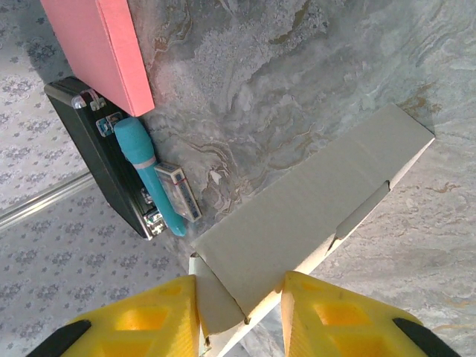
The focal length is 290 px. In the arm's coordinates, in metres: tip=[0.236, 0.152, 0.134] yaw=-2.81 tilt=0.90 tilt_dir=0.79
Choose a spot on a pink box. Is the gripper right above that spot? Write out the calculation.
Pink box: pixel (94, 33)
Where the gripper would land: (242, 288)
Gap right in the picture ≈ -0.321 m
Gap up in the picture ≈ -0.018 m, ignoring height (the point only appears above the landing spot because of the viewpoint)
Picture right, in the arm's axes = (cos(yaw), sin(yaw)) = (cos(-2.81), sin(-2.81)) = (-0.946, -0.326)
Picture up, in the arm's axes = (-sin(yaw), cos(yaw)) = (0.326, -0.946)
Move = gap right × picture right + gap up × picture up = -0.321 × (-0.946, -0.326) + (-0.018) × (0.326, -0.946) = (0.298, 0.122) m
Target = tip + move = (0.236, 0.152) + (0.298, 0.122) = (0.534, 0.274) m
Length of the move = √(0.298² + 0.122²) = 0.322 m
Lined up (within 0.02 m)? 0.322 ≥ 0.02, so no
